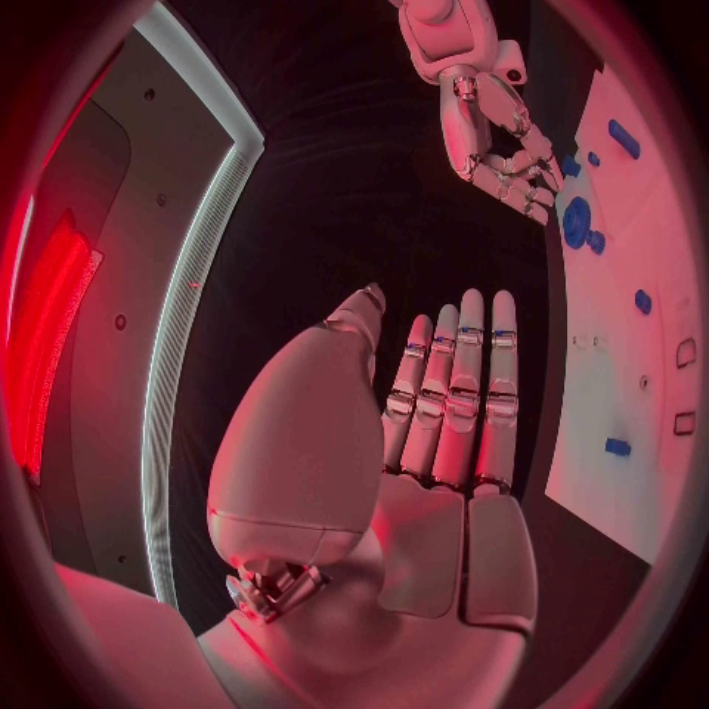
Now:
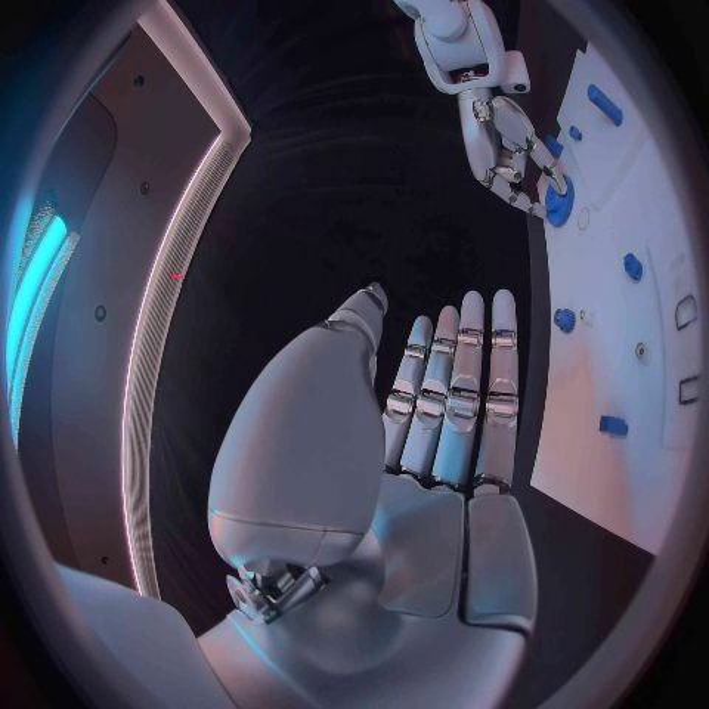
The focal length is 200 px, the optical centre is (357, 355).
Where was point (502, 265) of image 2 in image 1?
[518, 272]
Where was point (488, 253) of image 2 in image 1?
[504, 260]
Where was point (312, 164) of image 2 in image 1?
[327, 173]
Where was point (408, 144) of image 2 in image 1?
[421, 149]
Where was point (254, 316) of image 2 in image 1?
[274, 326]
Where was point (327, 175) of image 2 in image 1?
[342, 183]
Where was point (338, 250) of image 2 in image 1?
[357, 260]
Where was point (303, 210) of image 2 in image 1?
[320, 219]
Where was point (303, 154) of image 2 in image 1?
[317, 162]
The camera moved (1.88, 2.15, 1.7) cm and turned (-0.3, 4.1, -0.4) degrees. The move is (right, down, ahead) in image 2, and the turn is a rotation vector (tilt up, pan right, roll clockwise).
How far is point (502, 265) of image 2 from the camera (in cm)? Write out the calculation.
In image 1: (518, 272)
Lens distortion: too large to triangulate
Estimated depth: about 57.9 cm
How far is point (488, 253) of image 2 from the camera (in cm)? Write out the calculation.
In image 1: (504, 260)
Lens distortion: too large to triangulate
Estimated depth: about 61.1 cm
